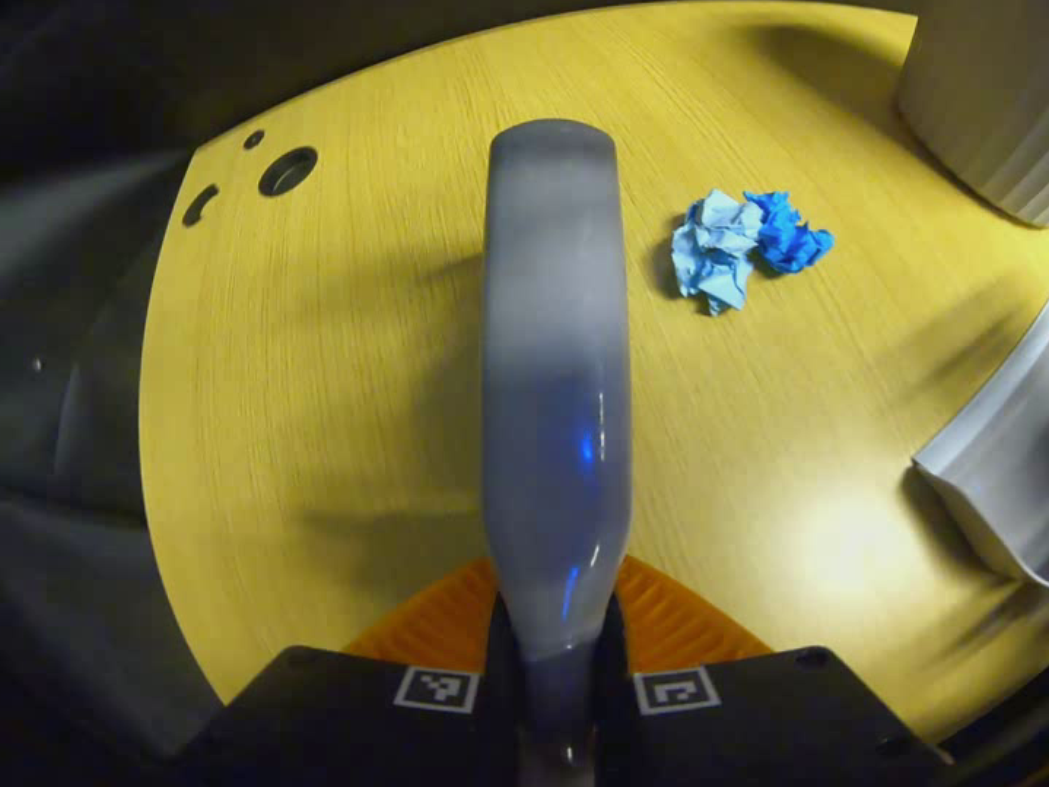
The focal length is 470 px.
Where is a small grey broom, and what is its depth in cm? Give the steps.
Position in the image: (555, 364)
Endpoints: (482, 489), (631, 489)
Apparent size = 631 − 482 = 149 px
Actual size ≈ 3.4 cm
Depth = focal length × actual size / apparent size = 470 × 3.4 / 149 = 10.7 cm
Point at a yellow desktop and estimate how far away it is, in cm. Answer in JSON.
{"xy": [327, 393], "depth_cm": 20.5}
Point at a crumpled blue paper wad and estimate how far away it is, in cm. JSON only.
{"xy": [743, 244], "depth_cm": 19.0}
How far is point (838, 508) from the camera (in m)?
0.163
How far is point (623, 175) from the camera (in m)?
0.239
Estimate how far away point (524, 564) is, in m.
0.094
